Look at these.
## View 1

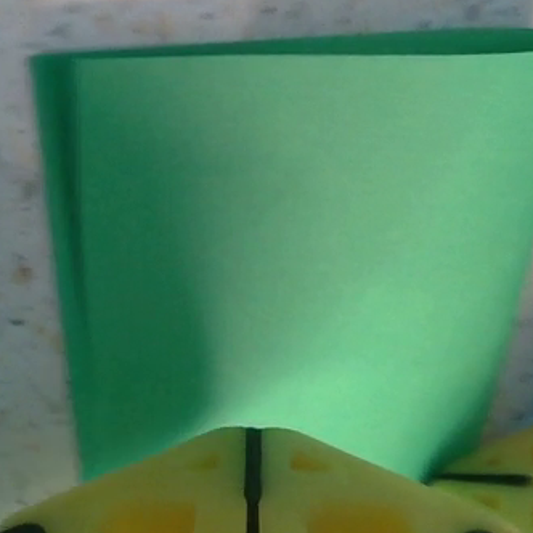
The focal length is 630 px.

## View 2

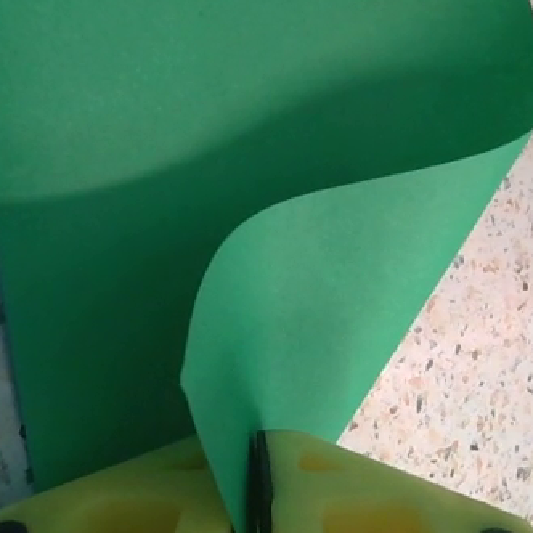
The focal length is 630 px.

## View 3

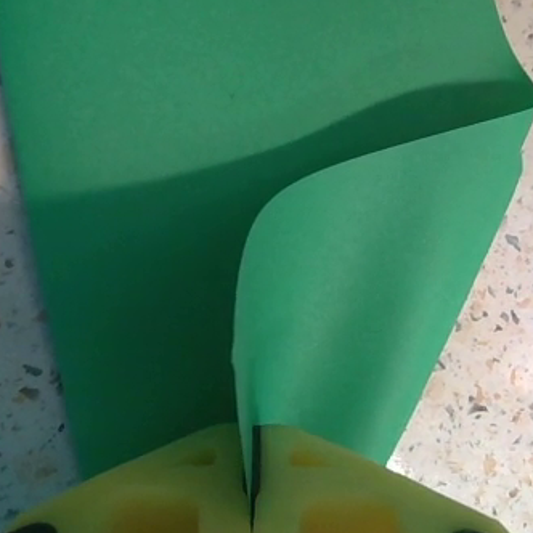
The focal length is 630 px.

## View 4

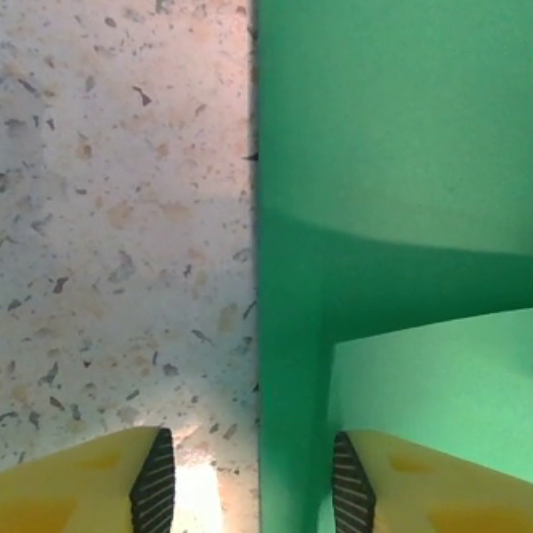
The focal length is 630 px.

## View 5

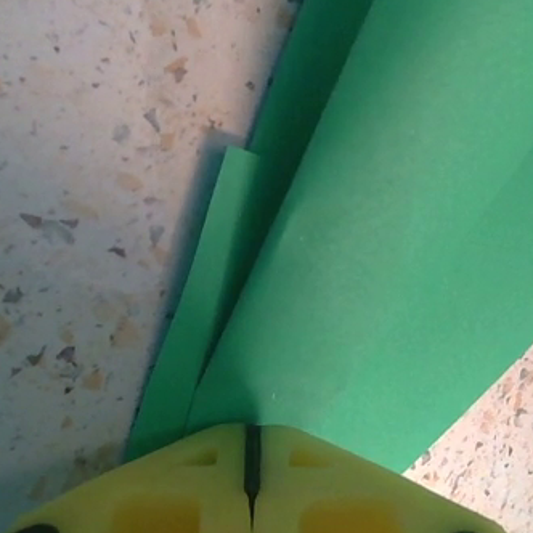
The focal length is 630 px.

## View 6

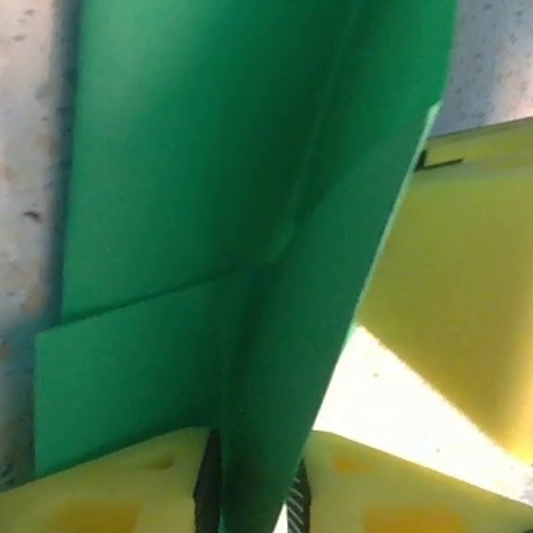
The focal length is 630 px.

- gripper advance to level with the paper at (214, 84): 0.018m
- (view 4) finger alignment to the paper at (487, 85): right by 0.046m / up by 0.042m
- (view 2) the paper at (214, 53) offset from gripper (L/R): left by 0.007m
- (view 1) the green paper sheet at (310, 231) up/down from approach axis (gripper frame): up by 0.028m
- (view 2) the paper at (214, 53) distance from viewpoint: 0.096m
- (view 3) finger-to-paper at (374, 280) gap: 0.034m
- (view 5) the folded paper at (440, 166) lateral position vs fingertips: right by 0.028m
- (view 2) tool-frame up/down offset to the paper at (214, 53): up by 0.053m
